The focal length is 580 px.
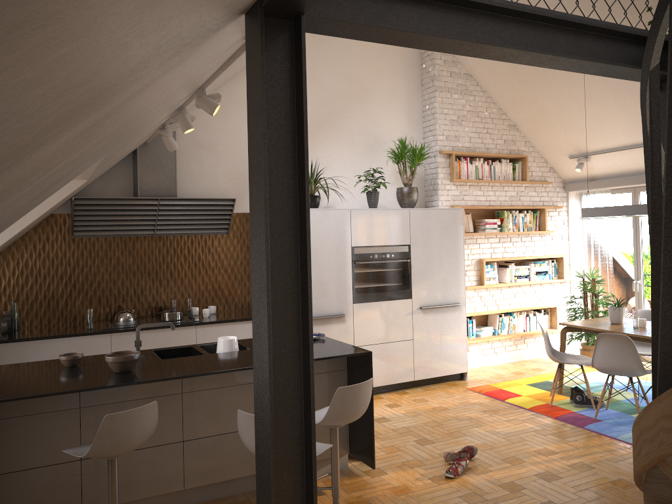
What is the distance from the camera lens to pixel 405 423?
5.26 metres

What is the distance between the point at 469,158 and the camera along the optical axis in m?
7.80

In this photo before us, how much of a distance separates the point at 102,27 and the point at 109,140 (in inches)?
71.6

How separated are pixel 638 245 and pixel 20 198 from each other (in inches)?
292

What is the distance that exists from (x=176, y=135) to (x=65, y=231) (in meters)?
1.45

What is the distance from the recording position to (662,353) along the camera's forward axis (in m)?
1.64

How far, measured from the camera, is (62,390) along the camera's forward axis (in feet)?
10.3

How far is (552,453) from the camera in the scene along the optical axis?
4457 mm

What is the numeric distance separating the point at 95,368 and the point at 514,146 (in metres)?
6.03

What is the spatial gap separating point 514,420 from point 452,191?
3.02 metres

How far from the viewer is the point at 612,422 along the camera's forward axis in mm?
5095

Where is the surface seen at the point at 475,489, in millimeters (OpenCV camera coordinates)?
(930, 1746, 3876)

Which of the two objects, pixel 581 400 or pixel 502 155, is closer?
pixel 581 400

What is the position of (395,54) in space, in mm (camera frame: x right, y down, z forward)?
(749, -2185, 7336)

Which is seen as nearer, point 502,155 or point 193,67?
point 193,67

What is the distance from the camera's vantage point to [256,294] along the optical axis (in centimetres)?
168

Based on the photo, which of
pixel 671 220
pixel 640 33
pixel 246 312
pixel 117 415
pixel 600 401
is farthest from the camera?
pixel 246 312

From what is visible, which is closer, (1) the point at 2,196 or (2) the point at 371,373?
(1) the point at 2,196

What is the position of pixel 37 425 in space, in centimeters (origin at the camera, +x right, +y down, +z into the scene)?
(-172, 114, 336)

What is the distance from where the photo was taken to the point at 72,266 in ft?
18.3

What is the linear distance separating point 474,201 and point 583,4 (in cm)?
264

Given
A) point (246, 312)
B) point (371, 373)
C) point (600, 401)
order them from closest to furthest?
point (371, 373)
point (600, 401)
point (246, 312)

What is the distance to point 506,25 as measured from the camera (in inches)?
82.9
